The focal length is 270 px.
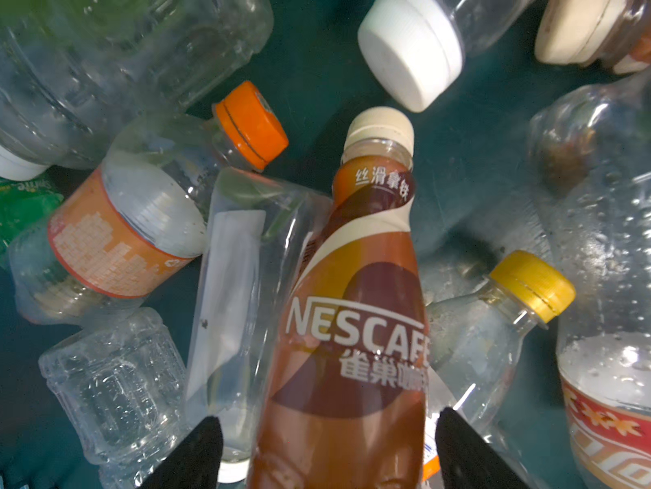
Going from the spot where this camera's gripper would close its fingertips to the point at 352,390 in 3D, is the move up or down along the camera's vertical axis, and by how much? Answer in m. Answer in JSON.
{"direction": "up", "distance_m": 0.021}

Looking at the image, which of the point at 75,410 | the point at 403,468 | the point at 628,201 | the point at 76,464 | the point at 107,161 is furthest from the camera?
the point at 76,464

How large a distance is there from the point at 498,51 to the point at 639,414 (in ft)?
0.524

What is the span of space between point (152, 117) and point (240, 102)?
0.129 feet

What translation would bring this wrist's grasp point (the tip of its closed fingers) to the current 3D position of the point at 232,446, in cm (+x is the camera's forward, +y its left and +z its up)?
(3.2, 4.2, -3.0)

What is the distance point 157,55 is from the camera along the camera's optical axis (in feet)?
0.353

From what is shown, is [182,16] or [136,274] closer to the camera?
[182,16]

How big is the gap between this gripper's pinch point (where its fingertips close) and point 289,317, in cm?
3.7

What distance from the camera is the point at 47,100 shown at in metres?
0.115

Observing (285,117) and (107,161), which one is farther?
(285,117)

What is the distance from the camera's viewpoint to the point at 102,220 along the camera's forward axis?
0.118 meters

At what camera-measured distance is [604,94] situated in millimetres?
110

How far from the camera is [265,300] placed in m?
0.110

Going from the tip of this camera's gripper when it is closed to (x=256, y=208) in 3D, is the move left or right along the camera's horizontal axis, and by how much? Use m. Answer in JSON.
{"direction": "left", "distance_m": 0.025}

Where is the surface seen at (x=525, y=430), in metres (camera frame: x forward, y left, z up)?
(0.166, -0.128, -0.110)

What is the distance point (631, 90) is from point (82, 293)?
0.242m

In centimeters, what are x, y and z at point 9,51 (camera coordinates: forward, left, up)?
(11.2, 12.2, 7.0)

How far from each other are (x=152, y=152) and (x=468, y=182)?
15.4cm

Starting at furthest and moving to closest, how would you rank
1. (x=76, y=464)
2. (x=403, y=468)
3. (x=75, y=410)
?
(x=76, y=464) → (x=75, y=410) → (x=403, y=468)

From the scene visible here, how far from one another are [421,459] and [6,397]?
0.354 m

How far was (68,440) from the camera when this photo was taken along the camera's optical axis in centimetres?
22.6

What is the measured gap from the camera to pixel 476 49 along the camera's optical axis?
103 millimetres

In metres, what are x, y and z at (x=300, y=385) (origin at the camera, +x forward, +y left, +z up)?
(0.077, 0.007, -0.039)

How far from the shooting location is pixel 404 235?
101mm

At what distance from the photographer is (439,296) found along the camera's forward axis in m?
0.161

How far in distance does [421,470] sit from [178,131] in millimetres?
144

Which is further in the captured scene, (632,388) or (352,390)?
(632,388)
